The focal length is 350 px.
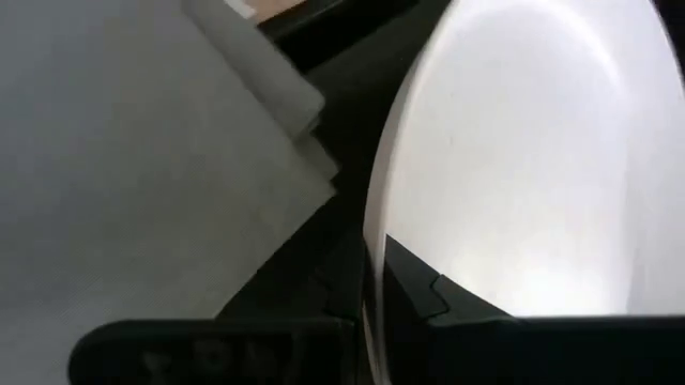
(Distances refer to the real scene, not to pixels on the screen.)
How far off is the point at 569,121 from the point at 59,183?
0.678 feet

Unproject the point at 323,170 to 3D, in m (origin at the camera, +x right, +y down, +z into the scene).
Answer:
(-0.007, -0.009, 0.138)

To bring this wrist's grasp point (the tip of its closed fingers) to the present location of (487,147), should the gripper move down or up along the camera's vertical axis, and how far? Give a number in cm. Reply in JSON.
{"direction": "up", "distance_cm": 3.7}

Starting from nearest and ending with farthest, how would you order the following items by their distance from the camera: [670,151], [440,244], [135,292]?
[135,292] < [440,244] < [670,151]

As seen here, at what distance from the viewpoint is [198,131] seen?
11.2 centimetres

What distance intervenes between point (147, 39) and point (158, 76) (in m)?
0.012

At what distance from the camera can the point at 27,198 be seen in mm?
91

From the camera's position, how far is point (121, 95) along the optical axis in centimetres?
10.3

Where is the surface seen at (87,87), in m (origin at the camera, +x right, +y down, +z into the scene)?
(-0.073, -0.030, 0.099)

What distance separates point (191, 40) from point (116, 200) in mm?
56

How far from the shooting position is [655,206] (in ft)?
0.618

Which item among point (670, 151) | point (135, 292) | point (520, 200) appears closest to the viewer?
point (135, 292)

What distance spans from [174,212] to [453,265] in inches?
3.86

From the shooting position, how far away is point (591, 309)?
17.4cm

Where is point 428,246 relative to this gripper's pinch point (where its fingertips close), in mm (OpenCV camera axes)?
(20, 0, 13)

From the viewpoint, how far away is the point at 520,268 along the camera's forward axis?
15.1cm

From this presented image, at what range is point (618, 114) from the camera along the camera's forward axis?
187mm

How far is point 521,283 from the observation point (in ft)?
0.495

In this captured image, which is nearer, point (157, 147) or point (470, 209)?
point (157, 147)

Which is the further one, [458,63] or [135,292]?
[458,63]

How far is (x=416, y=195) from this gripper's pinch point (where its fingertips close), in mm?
26

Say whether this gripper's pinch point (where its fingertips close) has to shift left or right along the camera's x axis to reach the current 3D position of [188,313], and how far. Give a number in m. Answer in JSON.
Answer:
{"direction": "left", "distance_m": 0.059}

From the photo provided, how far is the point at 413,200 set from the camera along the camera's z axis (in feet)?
0.391

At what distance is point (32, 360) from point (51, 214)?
4.0 centimetres

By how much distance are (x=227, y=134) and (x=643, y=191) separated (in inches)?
8.64

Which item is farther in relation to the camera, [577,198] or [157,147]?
[577,198]

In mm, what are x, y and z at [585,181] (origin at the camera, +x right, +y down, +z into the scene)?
(126, -6, 177)
